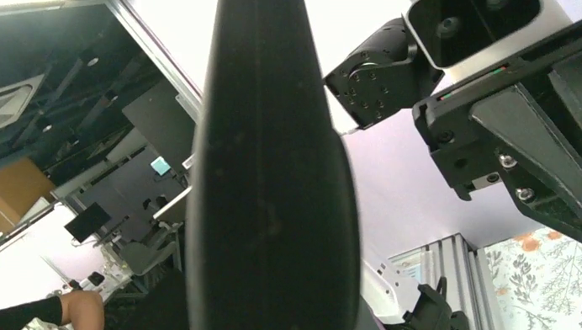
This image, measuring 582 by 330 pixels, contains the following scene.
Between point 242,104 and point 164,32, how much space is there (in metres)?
0.813

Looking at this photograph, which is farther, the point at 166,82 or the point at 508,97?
the point at 166,82

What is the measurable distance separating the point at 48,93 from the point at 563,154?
15.371 feet

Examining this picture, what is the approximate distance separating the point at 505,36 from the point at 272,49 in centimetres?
12.6

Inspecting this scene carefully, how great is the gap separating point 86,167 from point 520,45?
4674 millimetres

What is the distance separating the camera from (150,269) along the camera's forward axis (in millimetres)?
2986

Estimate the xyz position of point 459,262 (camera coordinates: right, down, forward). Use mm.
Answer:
(330, 191, 726)

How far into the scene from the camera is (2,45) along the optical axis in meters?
2.906

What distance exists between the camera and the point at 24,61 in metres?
3.246

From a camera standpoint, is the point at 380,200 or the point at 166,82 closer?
the point at 380,200

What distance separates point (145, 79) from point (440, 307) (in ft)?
16.409

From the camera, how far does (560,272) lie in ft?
1.887

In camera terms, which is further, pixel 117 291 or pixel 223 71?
pixel 117 291

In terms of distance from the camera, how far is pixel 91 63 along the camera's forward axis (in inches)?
159.16

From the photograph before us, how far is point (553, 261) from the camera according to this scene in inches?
23.61

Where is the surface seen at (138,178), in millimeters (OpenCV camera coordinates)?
(-1653, 150, 3807)

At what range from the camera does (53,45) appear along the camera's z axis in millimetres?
3382

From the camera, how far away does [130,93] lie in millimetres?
4765

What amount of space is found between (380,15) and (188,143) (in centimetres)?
56.4

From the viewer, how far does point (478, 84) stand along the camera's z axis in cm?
15.9

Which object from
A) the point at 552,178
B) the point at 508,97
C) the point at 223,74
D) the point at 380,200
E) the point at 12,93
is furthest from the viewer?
the point at 12,93

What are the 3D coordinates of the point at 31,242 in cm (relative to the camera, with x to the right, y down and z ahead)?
(-249.7, 74.0, 330.5)

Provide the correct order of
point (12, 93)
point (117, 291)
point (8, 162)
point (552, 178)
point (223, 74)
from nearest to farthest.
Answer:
point (223, 74) < point (552, 178) < point (117, 291) < point (12, 93) < point (8, 162)
